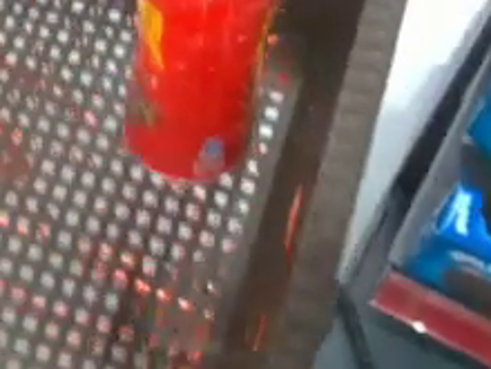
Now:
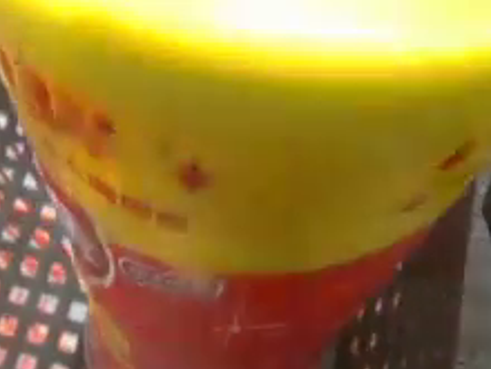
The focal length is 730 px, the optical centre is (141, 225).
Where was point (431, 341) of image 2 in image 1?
[334, 101]
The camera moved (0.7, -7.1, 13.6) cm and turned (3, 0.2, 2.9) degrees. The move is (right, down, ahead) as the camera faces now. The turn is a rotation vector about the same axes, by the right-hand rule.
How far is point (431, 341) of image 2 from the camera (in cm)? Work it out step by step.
Same point in image 1: (334, 101)
Lens distortion: small
With the camera's turn undone = (334, 101) rotated by (-3, -0.2, -2.9) degrees = (324, 131)
Shift in y = 131 − 341 = -210 px
Pixels from centre = 131 − 225 = -94 px
Depth = (focal length × move down − pixels from centre × move ahead) / shift = (730 × (-7.1) − (-94) × 13.6) / (-210) = (-5183 − (-1278.4)) / (-210) = -3904.6 / (-210) = 18.6 cm
